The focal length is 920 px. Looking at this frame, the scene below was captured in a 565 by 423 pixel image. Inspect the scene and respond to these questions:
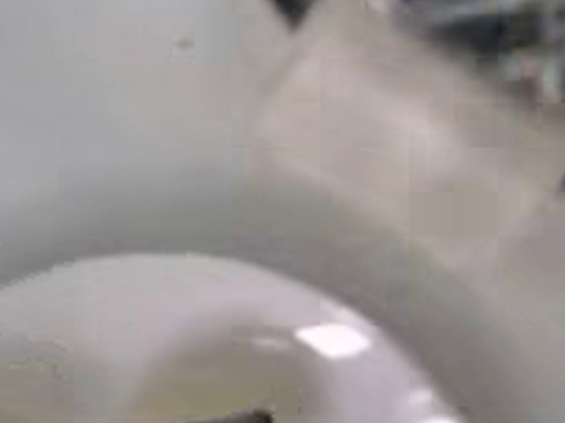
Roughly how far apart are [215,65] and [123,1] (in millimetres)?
53

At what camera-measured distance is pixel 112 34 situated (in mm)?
456

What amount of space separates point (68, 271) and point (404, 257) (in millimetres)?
157

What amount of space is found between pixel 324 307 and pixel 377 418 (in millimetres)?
59

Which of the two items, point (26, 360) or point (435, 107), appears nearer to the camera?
point (435, 107)

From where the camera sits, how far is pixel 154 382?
16.83 inches

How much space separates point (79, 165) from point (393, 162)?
0.229 metres

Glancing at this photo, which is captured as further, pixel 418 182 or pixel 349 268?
pixel 349 268

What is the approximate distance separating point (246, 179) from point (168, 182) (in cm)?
3.7

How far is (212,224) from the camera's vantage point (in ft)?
1.471

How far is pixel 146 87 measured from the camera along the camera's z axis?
1.490 ft

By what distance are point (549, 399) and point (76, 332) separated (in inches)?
9.00

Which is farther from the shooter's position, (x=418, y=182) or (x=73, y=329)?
(x=73, y=329)

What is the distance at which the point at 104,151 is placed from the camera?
45.0cm

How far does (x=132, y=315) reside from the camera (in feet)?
1.379

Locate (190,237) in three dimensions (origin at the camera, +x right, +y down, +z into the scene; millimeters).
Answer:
(-42, 13, 447)

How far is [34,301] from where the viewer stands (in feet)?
1.355

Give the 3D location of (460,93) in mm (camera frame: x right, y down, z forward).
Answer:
(50, -33, 254)

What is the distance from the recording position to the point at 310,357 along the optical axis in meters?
0.428

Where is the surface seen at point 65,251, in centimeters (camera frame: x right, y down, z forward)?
(-9.9, 1.9, 44.3)

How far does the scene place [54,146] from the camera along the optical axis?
44.9 cm
